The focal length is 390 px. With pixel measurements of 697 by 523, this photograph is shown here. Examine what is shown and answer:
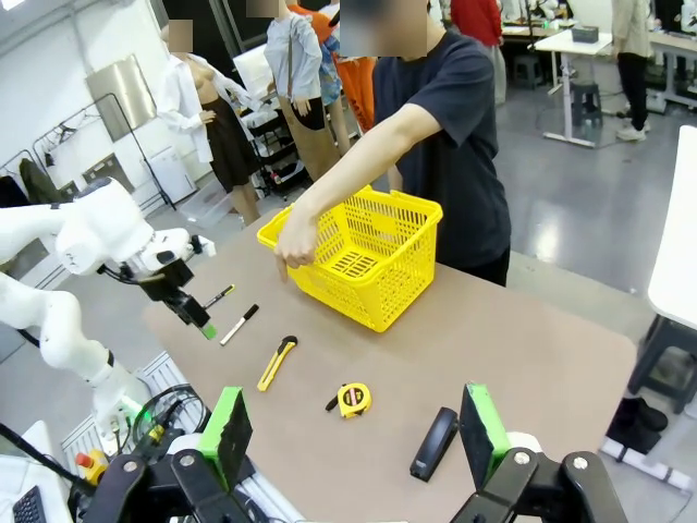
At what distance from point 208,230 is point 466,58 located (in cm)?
308.8

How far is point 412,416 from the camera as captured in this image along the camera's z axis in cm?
64.6

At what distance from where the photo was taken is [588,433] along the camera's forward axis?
519 millimetres

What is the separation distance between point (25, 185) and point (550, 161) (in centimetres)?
482.7

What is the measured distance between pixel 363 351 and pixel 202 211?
324.4 cm

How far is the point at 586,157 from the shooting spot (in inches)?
107.97

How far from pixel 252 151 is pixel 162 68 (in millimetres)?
2385

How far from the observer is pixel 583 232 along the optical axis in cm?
214.0

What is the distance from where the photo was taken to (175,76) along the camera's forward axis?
2.025 metres

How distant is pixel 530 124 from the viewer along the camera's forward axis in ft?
11.081

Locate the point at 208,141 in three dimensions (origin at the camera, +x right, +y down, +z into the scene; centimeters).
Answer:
(-87.2, -81.1, 226.7)

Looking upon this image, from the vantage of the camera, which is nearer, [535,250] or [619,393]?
[619,393]

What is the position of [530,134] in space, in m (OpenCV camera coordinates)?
(1.683, -1.261, 3.232)

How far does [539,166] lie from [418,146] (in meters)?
2.405

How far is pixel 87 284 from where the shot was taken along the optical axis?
3.374 meters

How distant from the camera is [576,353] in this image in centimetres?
63.2

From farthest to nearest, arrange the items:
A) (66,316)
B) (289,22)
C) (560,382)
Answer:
(289,22) > (66,316) > (560,382)

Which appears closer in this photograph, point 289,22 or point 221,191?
point 289,22

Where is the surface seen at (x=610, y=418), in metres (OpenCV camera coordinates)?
(0.431, 0.243, 0.518)

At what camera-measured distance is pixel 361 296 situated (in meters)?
0.716

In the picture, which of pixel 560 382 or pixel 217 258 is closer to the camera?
pixel 560 382

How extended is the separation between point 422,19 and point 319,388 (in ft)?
2.448

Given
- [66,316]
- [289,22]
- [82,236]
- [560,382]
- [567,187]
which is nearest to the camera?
[82,236]
